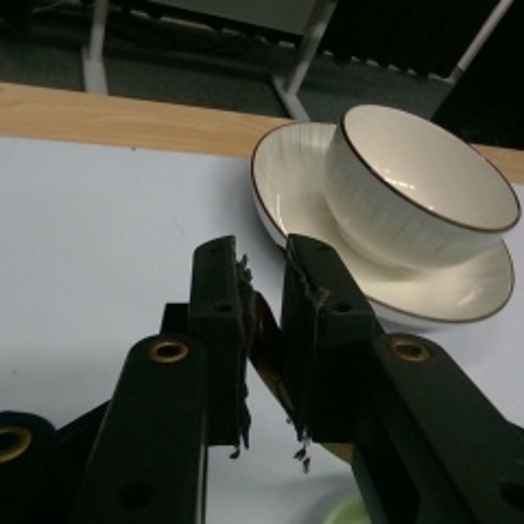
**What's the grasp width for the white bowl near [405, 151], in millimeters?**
I'd estimate 99 mm.

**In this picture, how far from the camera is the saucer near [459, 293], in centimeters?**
I'd say 29.2 cm.

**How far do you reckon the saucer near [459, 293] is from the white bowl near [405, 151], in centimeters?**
That's roughly 9.9 cm.

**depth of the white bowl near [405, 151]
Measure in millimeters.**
It's about 315 mm away.

